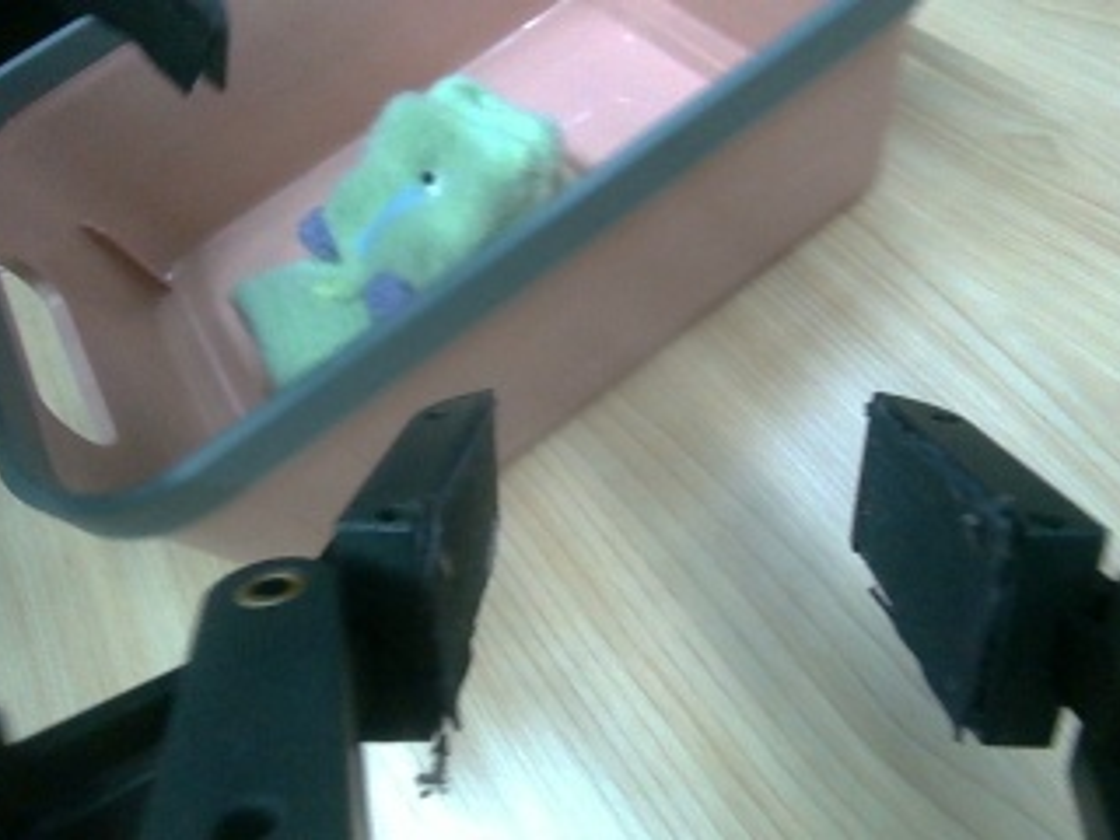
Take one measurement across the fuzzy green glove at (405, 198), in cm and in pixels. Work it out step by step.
Actual size: about 10.8 cm
Edges: (246, 324), (521, 108)
Apparent size = sqrt((521 - 246)^2 + (324 - 108)^2) = 350 px
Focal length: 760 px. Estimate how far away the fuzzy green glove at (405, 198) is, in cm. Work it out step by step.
Depth = focal length * actual size / apparent size = 760 * 10.8 / 350 = 23.5 cm
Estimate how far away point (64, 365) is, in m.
0.291
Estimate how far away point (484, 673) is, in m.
0.210
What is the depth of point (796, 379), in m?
0.231
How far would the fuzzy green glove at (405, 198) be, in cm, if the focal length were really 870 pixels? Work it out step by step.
Depth = focal length * actual size / apparent size = 870 * 10.8 / 350 = 26.8 cm
